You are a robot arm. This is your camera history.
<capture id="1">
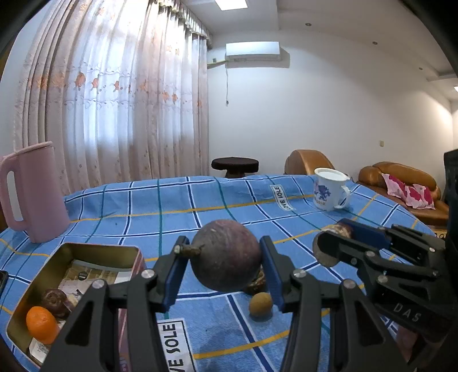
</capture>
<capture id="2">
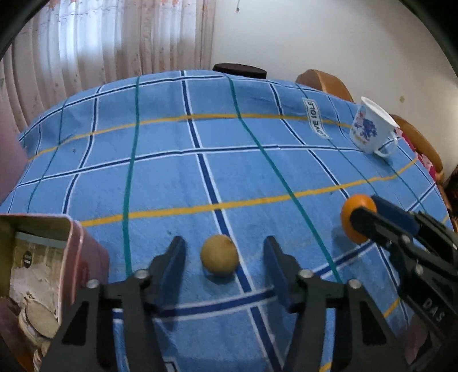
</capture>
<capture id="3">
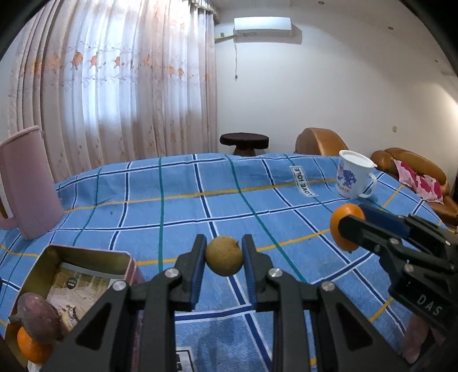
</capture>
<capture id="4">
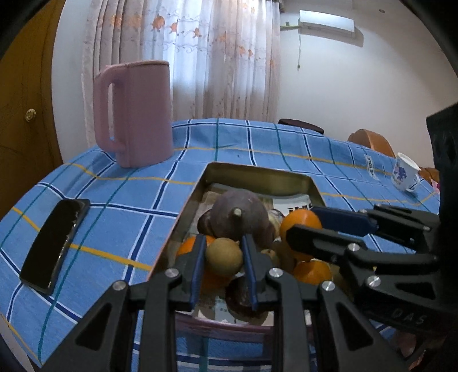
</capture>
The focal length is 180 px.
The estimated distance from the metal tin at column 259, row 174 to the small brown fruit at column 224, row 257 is 0.16 m.
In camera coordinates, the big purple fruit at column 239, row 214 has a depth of 0.12 m.
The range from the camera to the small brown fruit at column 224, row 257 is 0.10 m.
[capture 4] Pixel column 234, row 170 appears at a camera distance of 0.24 m.
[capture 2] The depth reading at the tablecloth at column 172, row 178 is 0.16 m.
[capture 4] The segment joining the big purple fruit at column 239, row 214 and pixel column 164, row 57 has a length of 1.14 m.
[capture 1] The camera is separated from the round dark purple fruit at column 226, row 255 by 0.09 m.
